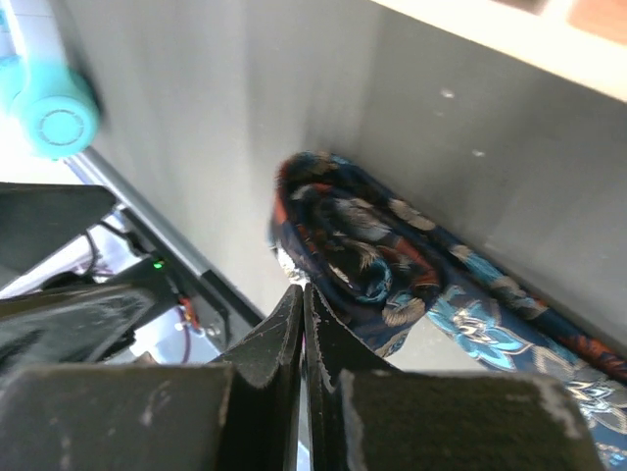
**Which way, and how far, should the hand shift sideways to be centered on the fabric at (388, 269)?**
Right: 3.1 centimeters.

**Looking at this photo, what's the depth of the fabric?**
13.9 centimeters.

